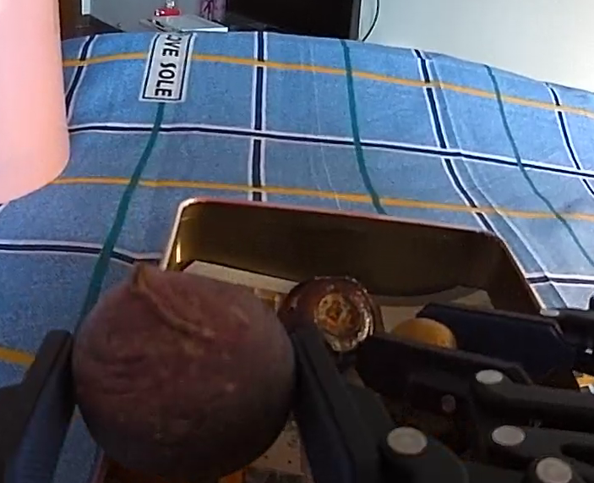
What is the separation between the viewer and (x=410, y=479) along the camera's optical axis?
7.3 cm

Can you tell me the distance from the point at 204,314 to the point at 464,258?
0.568ft

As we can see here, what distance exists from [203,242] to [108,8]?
13.187ft

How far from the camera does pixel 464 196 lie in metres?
0.36

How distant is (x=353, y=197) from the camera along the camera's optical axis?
33.2 centimetres

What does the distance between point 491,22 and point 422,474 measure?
5.213 ft

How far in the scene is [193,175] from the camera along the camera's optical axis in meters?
0.33

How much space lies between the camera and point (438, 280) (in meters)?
0.24

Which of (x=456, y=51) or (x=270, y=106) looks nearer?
(x=270, y=106)

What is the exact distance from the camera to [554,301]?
0.27m

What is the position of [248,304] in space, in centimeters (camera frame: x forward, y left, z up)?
(9.9, 0.9, -1.2)

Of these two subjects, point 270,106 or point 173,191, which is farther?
point 270,106

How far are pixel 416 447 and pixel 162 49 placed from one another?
40.4 centimetres

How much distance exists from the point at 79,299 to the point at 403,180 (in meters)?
0.24

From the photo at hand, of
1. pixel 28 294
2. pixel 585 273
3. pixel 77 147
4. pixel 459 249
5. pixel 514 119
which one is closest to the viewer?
pixel 28 294

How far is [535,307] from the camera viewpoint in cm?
18.9

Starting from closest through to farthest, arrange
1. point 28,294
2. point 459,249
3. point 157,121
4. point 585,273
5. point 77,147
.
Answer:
point 28,294
point 459,249
point 585,273
point 77,147
point 157,121

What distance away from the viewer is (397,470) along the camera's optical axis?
0.249ft

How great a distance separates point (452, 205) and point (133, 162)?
8.71 inches

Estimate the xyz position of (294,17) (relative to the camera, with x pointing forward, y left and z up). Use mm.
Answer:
(1778, -17, 815)

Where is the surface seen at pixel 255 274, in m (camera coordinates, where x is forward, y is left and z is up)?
(0.241, 0.019, -0.015)

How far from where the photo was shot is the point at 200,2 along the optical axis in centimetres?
234.1

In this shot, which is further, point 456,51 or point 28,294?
point 456,51
